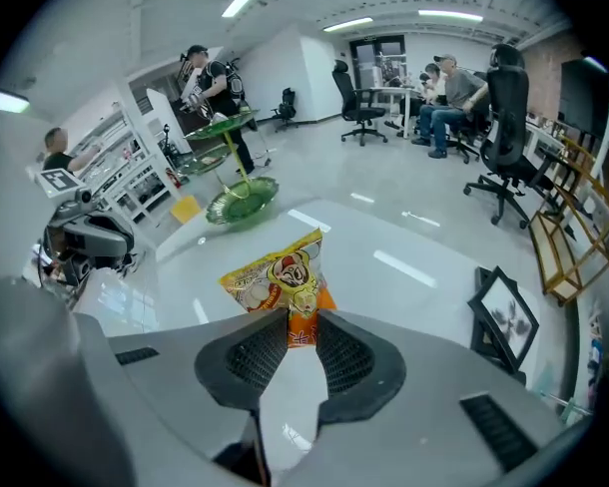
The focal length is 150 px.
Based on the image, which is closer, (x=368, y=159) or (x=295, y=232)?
(x=295, y=232)

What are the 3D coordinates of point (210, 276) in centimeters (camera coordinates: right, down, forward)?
(-22.1, 8.1, 31.8)

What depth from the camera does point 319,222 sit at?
0.357 m

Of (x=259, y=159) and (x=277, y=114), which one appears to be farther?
(x=277, y=114)

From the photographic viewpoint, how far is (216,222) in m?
0.386

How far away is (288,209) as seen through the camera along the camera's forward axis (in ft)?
1.356

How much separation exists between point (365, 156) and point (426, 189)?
82.0cm

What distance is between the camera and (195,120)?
3555 millimetres

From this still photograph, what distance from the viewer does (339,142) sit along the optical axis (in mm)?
1954

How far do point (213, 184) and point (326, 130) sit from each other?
7.909ft

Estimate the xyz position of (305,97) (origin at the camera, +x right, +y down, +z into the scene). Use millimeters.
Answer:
(46, -3710, 2874)

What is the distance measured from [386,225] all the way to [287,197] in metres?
0.294

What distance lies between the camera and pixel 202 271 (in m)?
0.332

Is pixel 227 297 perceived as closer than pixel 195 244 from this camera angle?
Yes

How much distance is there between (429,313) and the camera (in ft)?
0.610

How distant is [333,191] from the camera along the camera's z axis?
3.871 ft

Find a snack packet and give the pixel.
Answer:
[279, 271]

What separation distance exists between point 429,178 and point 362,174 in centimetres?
62.9
